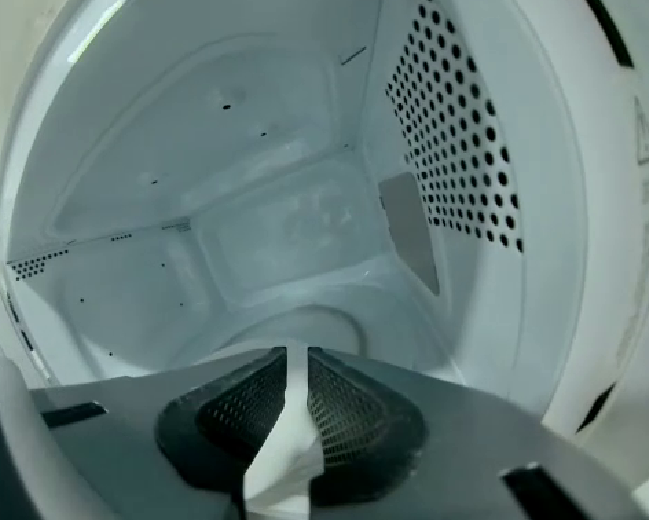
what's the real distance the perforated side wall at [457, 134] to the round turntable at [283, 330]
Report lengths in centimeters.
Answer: approx. 23.2 centimeters
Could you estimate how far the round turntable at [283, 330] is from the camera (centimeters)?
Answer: approx. 23.1 centimeters
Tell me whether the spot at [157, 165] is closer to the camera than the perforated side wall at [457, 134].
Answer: no
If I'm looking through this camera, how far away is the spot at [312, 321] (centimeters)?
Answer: approx. 23.3 centimeters
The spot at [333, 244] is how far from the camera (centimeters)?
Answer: approx. 30.1 centimeters
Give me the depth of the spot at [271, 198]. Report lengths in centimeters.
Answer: approx. 28.4 centimeters
